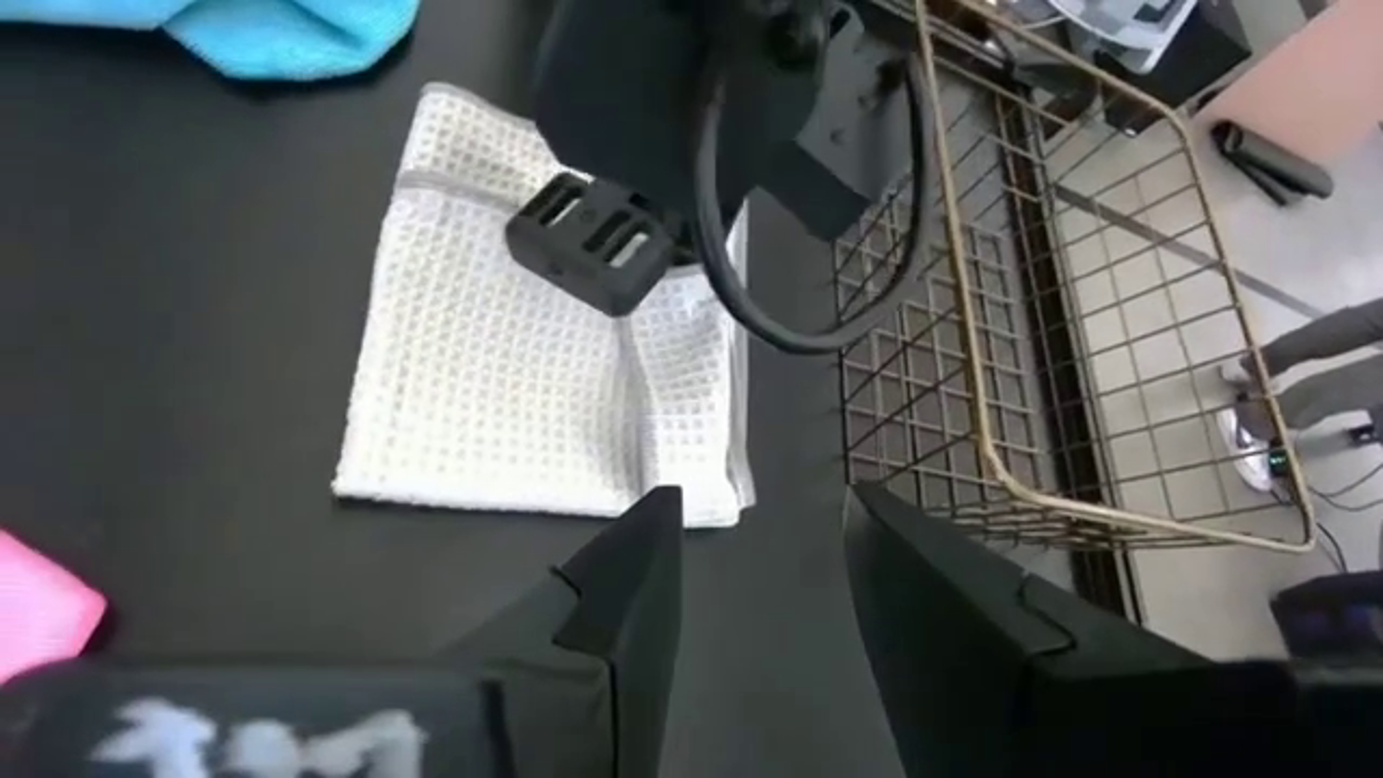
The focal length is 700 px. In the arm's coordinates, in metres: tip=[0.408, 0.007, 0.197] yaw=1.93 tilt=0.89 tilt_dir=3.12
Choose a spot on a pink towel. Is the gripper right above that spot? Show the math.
Pink towel: at (50, 606)
Going straight down, the gripper lands at: (503, 639)
Offset right in the picture ≈ -0.140 m
Offset up in the picture ≈ 0.001 m
Picture right, in the arm's axes = (cos(yaw), sin(yaw)) = (cos(1.93), sin(1.93)) = (-0.352, 0.936)
Picture up, in the arm's axes = (-sin(yaw), cos(yaw)) = (-0.936, -0.352)
Move = offset right × picture right + offset up × picture up = -0.140 × (-0.352, 0.936) + 0.001 × (-0.936, -0.352) = (0.048, -0.131) m
Target = tip + move = (0.408, 0.007) + (0.048, -0.131) = (0.456, -0.124) m
Length of the move = √(0.048² + (-0.131)²) = 0.140 m
Lined up (within 0.02 m)? 0.140 ≥ 0.02, so no
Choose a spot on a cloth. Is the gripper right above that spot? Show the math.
Cloth: at (541, 407)
Going straight down, the gripper lands at: (503, 639)
Offset right in the picture ≈ 0.003 m
Offset up in the picture ≈ 0.097 m
Picture right, in the arm's axes = (cos(yaw), sin(yaw)) = (cos(1.93), sin(1.93)) = (-0.352, 0.936)
Picture up, in the arm's axes = (-sin(yaw), cos(yaw)) = (-0.936, -0.352)
Move = offset right × picture right + offset up × picture up = 0.003 × (-0.352, 0.936) + 0.097 × (-0.936, -0.352) = (-0.092, -0.031) m
Target = tip + move = (0.408, 0.007) + (-0.092, -0.031) = (0.316, -0.024) m
Length of the move = √((-0.092)² + (-0.031)²) = 0.097 m
Lined up (within 0.02 m)? 0.097 ≥ 0.02, so no
